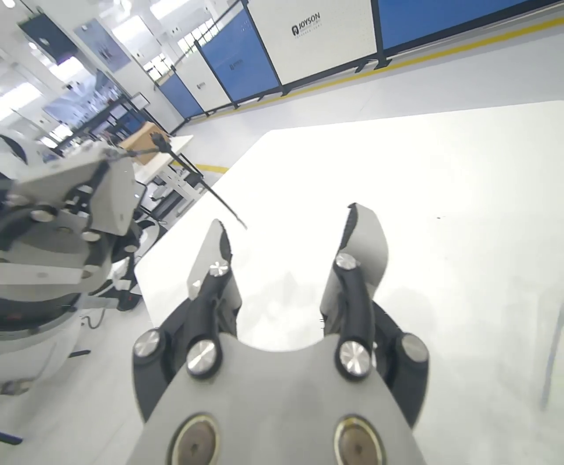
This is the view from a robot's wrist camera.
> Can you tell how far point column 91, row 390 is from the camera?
approximately 126.7cm
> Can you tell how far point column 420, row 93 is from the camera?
approximately 141.9cm
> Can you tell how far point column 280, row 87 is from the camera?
approximately 279.6cm
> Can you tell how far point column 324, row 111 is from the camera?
approximately 190.1cm
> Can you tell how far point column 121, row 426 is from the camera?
approximately 101.7cm
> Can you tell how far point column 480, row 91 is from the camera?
approximately 118.4cm
